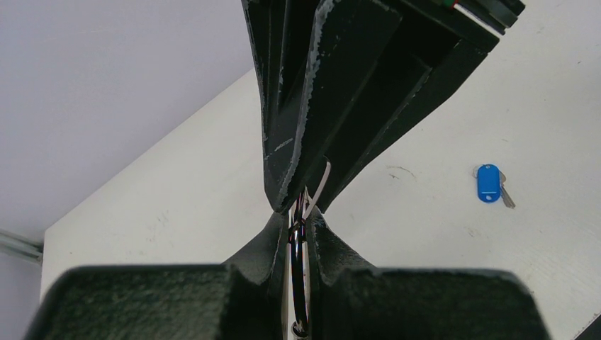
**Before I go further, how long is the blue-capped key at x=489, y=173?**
About 0.046 m

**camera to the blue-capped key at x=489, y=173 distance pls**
About 0.358 m

